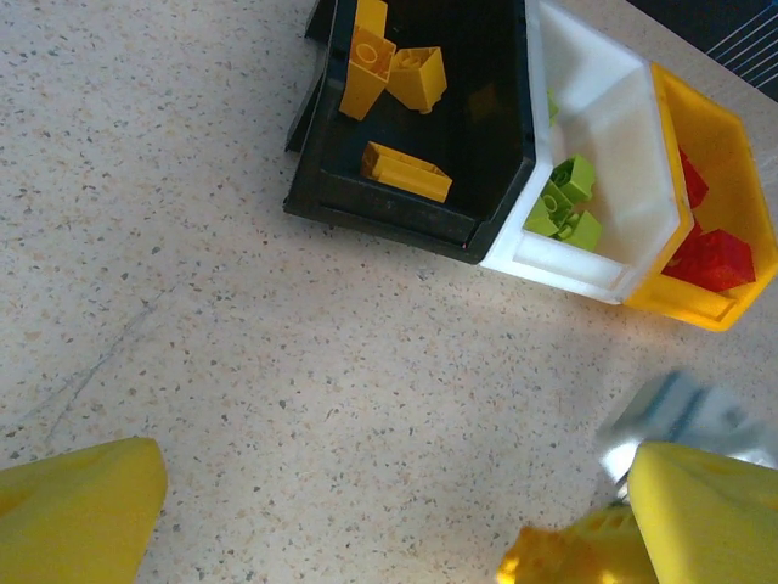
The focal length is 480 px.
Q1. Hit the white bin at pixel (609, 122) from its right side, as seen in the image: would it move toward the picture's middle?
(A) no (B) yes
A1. B

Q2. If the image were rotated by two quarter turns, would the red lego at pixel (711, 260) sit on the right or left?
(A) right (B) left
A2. B

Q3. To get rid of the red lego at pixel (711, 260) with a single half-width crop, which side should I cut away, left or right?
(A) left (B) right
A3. B

